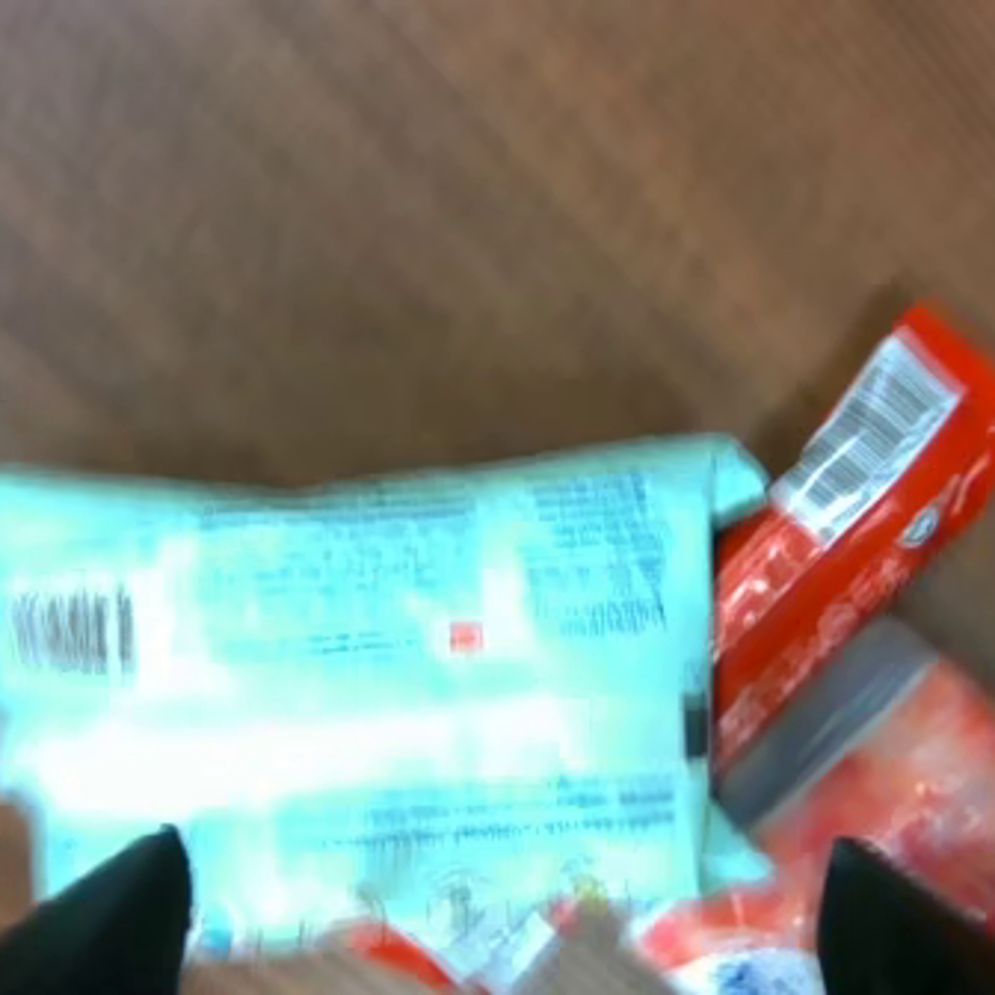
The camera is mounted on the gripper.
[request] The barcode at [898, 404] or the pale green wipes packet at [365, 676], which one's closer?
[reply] The pale green wipes packet is closer.
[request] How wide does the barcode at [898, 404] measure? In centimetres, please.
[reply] Around 1.5 centimetres across.
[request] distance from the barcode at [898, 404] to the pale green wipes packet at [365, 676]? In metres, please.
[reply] Around 0.094 metres, point to point.
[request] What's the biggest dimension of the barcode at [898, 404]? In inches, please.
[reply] 1.3 inches end to end.
